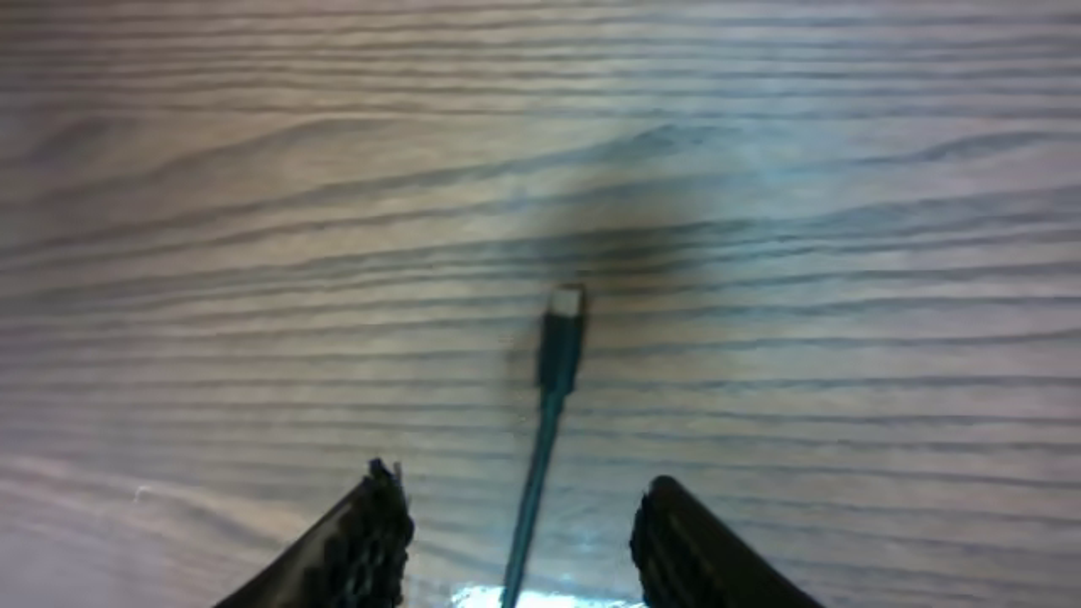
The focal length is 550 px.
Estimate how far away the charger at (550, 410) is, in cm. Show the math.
Real size ≈ 8.1 cm
Endpoints: (528, 559), (570, 284)
Size in the image = √((570 - 528)² + (559 - 284)²) = 278 px
Depth = focal length × real size / size in the image = 550 × 8.1 / 278 = 16.0 cm
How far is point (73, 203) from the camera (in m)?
0.179
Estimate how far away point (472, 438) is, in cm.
15.8
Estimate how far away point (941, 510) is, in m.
0.135
